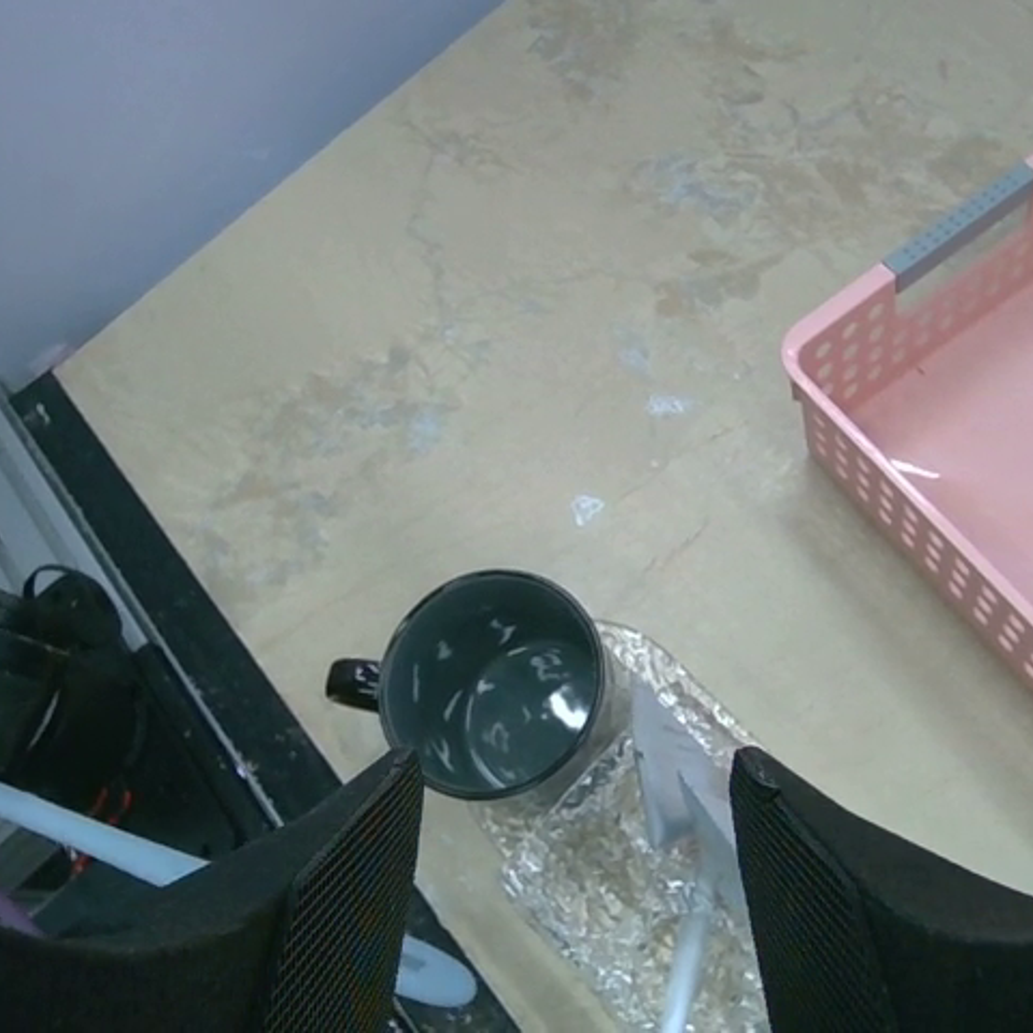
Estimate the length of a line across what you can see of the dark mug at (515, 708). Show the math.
Physical span ≈ 9.4 cm
Edges: (411, 610), (580, 769)
Span in pixels = √((580 − 411)² + (769 − 610)²) = 232 px
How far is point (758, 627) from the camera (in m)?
0.438
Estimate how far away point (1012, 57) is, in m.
0.536
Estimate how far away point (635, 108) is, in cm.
58.3
